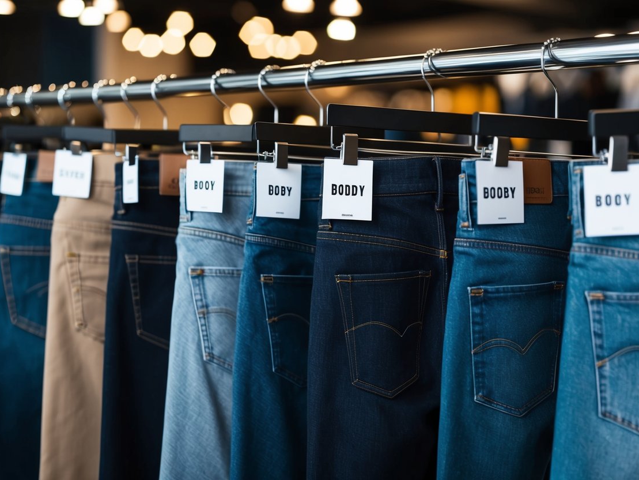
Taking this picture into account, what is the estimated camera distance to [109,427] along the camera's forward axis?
147 centimetres

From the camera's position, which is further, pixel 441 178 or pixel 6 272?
pixel 6 272

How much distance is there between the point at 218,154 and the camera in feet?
4.76

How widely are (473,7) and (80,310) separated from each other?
4103mm

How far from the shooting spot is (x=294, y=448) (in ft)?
4.28

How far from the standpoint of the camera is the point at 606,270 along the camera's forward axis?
911mm

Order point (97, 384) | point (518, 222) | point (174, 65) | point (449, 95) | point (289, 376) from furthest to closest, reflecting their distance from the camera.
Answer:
point (174, 65) → point (449, 95) → point (97, 384) → point (289, 376) → point (518, 222)

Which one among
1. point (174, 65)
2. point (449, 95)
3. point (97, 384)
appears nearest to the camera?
point (97, 384)

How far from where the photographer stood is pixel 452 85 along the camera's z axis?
4.72 m

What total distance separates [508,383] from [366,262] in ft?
0.92

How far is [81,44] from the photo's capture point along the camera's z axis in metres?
5.76

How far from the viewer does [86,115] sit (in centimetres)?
578

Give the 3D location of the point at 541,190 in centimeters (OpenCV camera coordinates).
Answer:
(34, -8, 108)

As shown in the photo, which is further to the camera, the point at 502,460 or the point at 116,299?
the point at 116,299

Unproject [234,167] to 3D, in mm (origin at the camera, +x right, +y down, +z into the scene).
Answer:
(-163, -140, 1351)

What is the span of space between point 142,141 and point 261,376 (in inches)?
25.4

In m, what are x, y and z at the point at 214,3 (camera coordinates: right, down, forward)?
(-0.79, -1.77, 5.30)

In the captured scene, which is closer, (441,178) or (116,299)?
(441,178)

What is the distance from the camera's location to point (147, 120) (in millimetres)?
6326

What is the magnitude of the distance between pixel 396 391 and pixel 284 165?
0.44 metres

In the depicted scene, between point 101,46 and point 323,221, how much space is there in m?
5.33

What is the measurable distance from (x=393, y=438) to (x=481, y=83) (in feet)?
12.5

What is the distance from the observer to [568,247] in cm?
110
